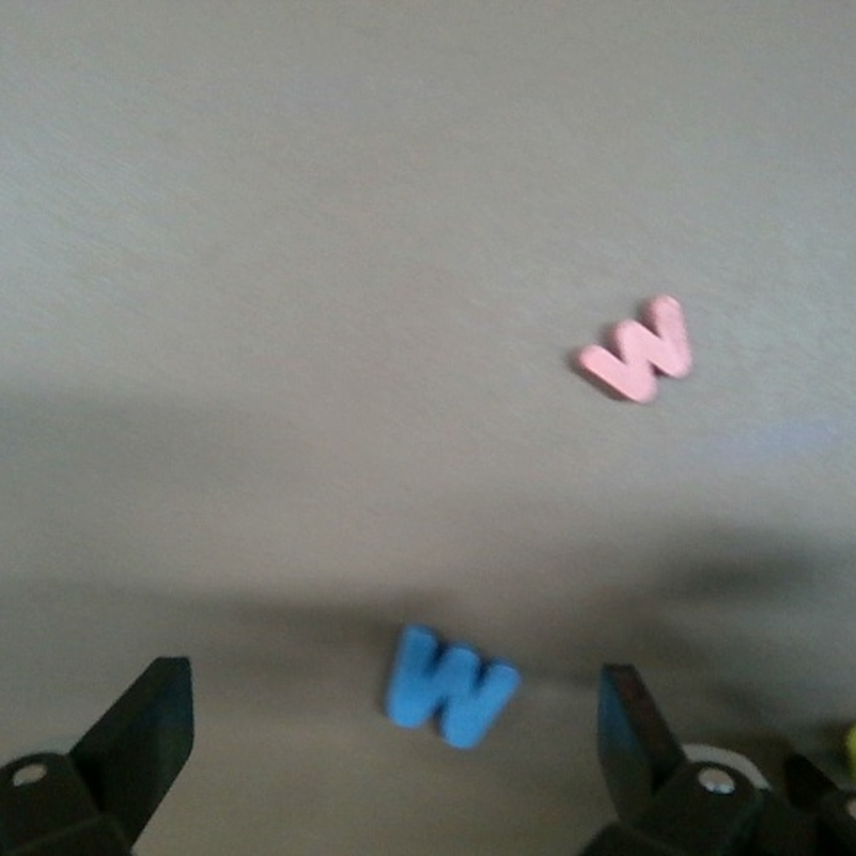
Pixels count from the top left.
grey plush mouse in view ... NO.
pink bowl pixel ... Not found.
can see the red-pink letter ... YES.
